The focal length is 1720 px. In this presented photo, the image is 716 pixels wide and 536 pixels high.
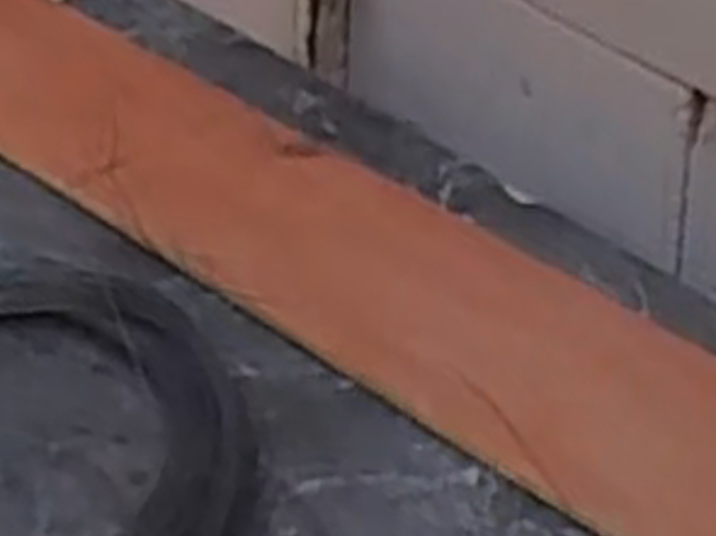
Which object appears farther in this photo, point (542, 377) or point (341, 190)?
point (341, 190)

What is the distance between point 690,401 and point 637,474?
5.3 centimetres

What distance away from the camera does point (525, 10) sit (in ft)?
3.549

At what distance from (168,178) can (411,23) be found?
261mm

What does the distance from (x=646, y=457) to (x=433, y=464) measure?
0.336ft

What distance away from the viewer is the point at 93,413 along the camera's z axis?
0.866 meters

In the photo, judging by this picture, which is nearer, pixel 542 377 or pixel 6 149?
pixel 542 377

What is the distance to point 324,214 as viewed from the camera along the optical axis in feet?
3.110

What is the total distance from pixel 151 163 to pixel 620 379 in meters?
0.300

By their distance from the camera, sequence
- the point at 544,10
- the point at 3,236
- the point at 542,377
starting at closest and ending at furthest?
the point at 542,377 → the point at 3,236 → the point at 544,10

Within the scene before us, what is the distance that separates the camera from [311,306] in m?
0.887

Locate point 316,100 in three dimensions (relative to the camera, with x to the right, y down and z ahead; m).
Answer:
(-0.024, -0.100, 1.037)

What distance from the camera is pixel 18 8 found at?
1.094 metres

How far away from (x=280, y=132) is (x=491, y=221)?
0.455 feet

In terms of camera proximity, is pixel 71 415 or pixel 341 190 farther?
pixel 341 190

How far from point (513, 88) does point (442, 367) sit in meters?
0.318

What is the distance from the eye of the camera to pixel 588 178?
3.667 ft

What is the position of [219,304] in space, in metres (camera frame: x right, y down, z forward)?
(-0.073, 0.019, 0.908)

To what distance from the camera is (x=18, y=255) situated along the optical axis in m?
0.930

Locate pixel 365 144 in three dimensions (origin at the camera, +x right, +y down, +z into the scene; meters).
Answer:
(0.004, -0.072, 1.009)

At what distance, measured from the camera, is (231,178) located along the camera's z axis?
3.164 ft

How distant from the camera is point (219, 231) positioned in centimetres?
92.2

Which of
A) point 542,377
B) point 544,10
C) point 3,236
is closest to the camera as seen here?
point 542,377
